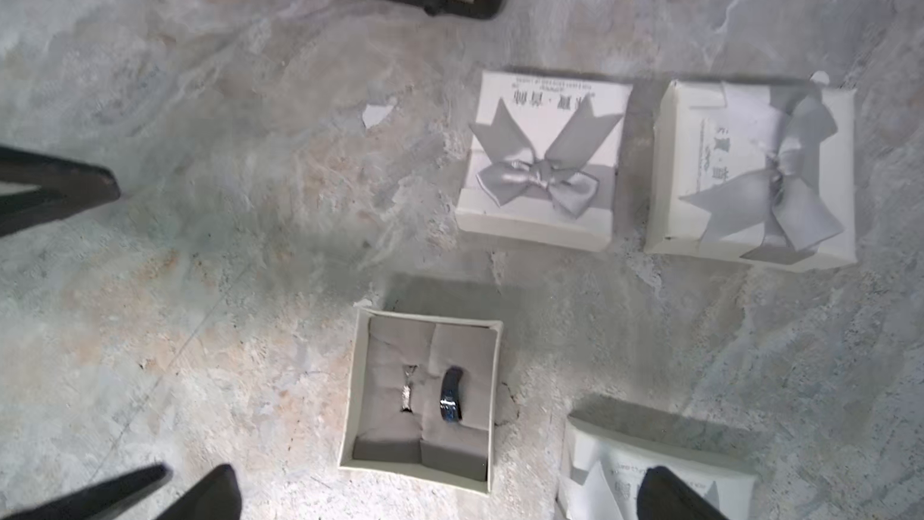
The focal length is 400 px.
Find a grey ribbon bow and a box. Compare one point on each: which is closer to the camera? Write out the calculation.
Grey ribbon bow: at (556, 172), depth ≈ 19.2 cm
Box: at (417, 446), depth ≈ 21.5 cm
Compare the depths: 19.2 < 21.5
Answer: grey ribbon bow
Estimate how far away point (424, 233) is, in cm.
24.1
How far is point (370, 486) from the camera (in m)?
0.22
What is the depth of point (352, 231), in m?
0.25
